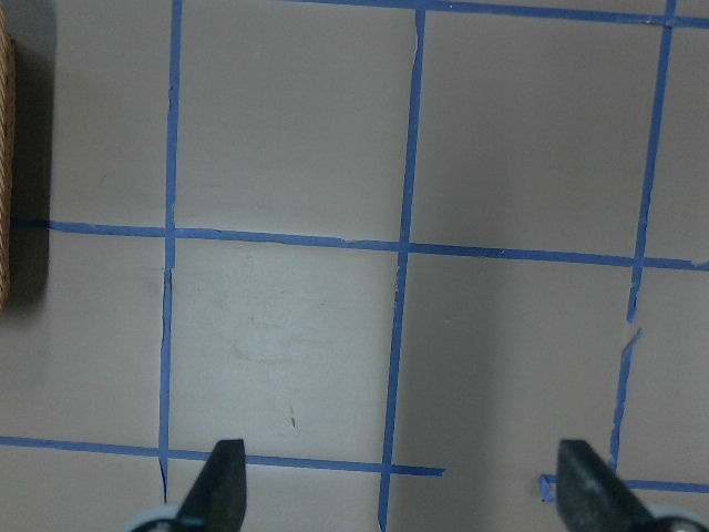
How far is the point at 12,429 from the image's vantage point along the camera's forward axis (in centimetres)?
54.9

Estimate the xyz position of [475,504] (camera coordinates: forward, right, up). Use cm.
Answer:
(56.0, 12.1, -26.0)

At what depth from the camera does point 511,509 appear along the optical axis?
0.56m

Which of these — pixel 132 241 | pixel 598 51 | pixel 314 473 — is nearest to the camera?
pixel 598 51

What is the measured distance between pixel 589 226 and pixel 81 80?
0.51 metres

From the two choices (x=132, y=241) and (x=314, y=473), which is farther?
(x=314, y=473)

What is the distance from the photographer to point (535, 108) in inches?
19.42

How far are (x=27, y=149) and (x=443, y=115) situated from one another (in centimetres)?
40.6

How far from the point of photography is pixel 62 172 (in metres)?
0.51

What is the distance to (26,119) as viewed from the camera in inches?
19.66

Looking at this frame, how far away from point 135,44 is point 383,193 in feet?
0.90

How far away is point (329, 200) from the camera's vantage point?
20.12 inches

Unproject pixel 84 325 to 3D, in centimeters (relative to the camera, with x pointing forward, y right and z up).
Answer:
(53.1, -28.6, -6.2)

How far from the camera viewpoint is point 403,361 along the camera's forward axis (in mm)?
535

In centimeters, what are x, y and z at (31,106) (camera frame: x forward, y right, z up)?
(49.8, -32.0, 15.2)

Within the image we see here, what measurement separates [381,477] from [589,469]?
45.9 centimetres

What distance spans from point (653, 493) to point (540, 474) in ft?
0.42

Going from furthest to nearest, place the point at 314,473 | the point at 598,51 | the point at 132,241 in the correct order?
1. the point at 314,473
2. the point at 132,241
3. the point at 598,51

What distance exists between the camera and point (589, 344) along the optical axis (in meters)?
0.53

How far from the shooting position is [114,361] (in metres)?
0.54

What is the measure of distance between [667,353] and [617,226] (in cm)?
14.5

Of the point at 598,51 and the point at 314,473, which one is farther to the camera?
the point at 314,473
